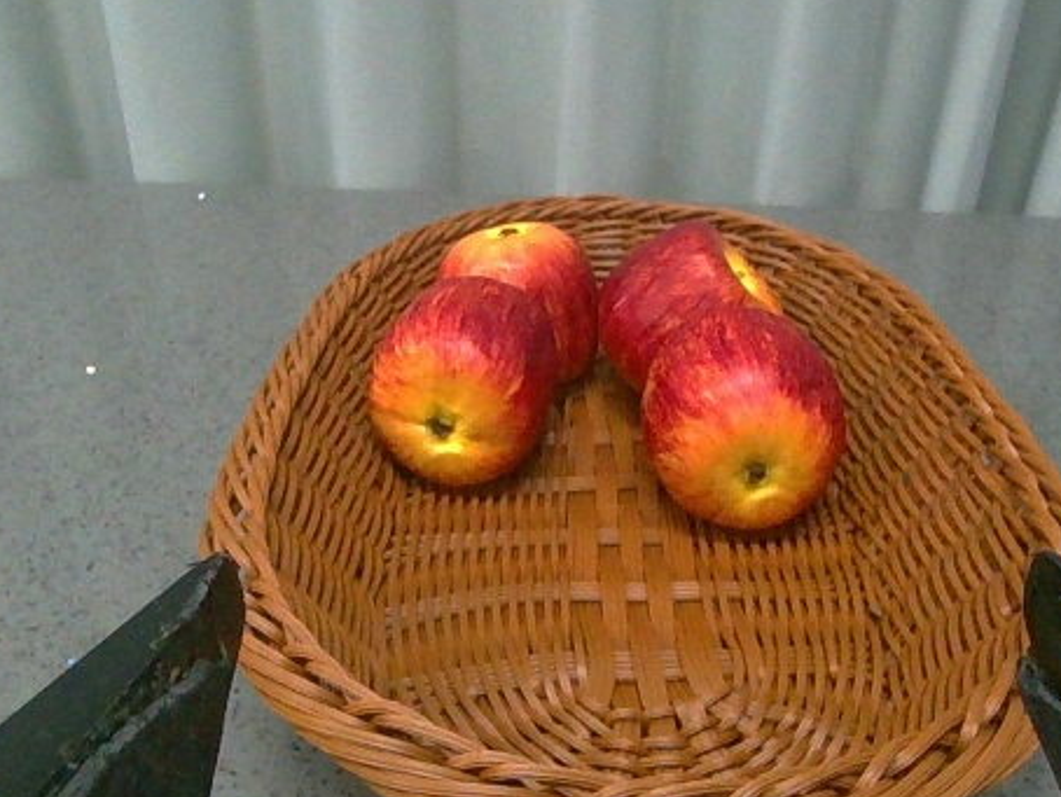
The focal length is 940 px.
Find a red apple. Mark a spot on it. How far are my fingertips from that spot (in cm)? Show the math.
Where the fingertips would meet: pixel (615, 571), depth ≈ 10.2 cm
Red apple: pixel (531, 255), depth ≈ 36.2 cm
Forward = object depth - fingertip depth = 36.2 - 10.2 = 26.0 cm
Right of the fingertips ≈ -1.0 cm
Down from the fingertips ≈ -6.7 cm
Straight-line distance = √(forward² + right² + down²) = √(26.0² + (-1.0)² + (-6.7)²) = 26.9 cm
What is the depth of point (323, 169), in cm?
67.4
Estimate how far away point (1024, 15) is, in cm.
59.5
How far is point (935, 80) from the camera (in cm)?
62.3
